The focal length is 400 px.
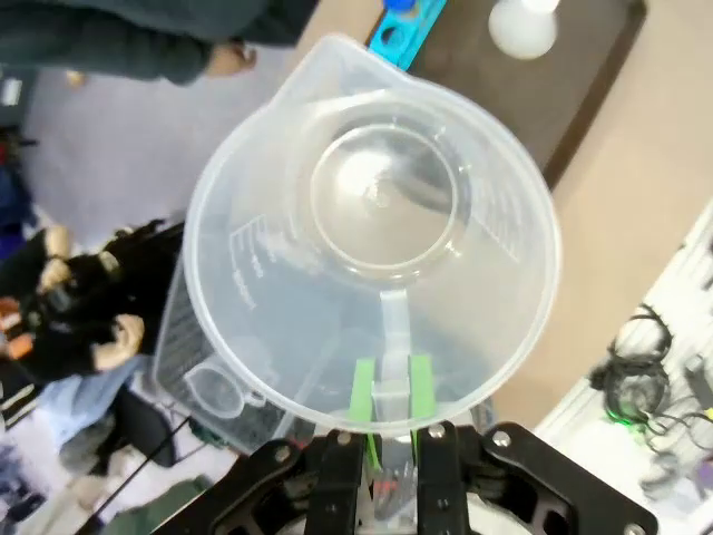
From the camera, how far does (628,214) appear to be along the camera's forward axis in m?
0.450

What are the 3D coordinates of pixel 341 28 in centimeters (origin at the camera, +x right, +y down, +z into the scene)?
(-2.3, -32.3, 46.6)

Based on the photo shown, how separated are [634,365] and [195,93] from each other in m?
1.769

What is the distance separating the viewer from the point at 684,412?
0.616m

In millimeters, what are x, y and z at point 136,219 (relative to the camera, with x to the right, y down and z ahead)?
(-1105, -272, 1790)

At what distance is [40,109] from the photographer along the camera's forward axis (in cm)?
176.4

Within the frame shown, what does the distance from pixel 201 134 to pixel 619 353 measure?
1.647 metres

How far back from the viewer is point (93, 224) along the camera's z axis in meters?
1.895

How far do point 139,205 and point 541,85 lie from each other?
1.858 meters

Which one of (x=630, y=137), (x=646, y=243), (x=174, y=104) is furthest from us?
(x=174, y=104)

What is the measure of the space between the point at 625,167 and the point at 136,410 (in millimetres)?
1988

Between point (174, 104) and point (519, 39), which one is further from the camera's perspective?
point (174, 104)

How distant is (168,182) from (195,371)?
1.379 m

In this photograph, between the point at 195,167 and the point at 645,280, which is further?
the point at 195,167

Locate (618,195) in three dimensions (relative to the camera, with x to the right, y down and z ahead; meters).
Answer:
(0.341, -0.102, 0.447)

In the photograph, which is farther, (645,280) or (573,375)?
(573,375)

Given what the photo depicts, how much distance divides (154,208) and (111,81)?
0.717 metres

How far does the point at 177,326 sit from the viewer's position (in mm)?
571

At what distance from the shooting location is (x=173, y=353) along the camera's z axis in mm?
605

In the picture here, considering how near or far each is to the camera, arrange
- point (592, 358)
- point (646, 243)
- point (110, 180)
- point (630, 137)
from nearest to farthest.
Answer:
point (630, 137), point (646, 243), point (592, 358), point (110, 180)

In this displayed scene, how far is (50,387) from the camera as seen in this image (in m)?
1.372

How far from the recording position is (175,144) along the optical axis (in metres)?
1.601

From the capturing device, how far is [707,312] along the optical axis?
57.0 cm
